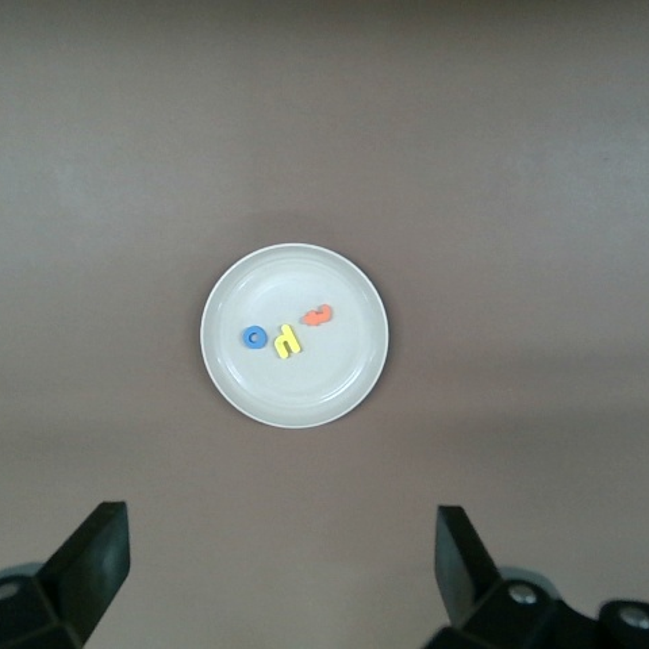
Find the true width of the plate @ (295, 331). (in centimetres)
19.9 centimetres
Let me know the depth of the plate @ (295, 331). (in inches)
22.6 inches
